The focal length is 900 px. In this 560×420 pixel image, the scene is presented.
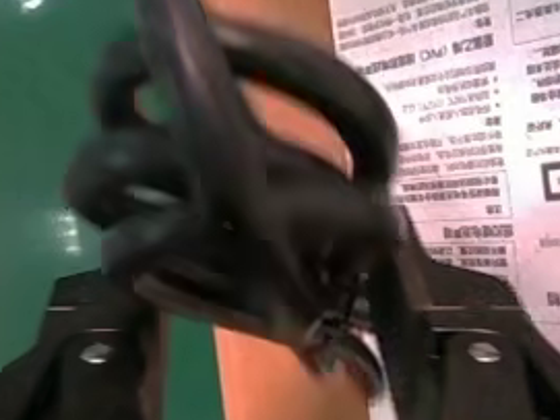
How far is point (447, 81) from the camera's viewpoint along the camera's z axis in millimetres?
274

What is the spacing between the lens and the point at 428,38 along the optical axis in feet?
0.910

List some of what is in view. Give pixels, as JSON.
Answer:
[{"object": "coiled cable", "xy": [230, 197]}]

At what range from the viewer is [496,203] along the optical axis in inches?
10.47

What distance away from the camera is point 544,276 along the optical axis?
0.256 metres

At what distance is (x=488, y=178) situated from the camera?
0.266m

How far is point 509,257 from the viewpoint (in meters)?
0.265
